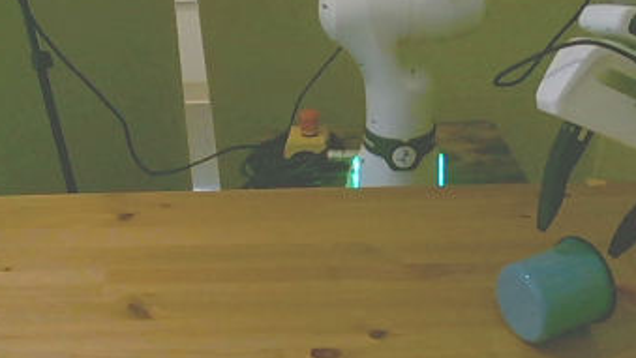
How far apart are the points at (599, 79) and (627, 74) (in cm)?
2.8
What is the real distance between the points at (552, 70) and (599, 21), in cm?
5.3
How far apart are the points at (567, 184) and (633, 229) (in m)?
0.087
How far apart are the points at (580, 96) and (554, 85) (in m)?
0.025
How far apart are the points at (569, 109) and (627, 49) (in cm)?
6.6
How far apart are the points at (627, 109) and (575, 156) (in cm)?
5.8
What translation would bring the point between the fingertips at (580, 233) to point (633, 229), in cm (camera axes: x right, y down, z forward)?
4.8, -0.3, -0.5
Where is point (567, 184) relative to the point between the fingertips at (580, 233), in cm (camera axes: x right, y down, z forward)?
-2.4, -4.4, -3.2
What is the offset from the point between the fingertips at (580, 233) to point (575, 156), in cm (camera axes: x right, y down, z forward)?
-2.1, -6.9, -4.0
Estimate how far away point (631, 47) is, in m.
0.623
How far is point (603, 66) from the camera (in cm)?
63.7
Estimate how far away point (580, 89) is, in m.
0.638
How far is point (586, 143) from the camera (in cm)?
66.3
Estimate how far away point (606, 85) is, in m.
0.641
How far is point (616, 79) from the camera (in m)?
0.643
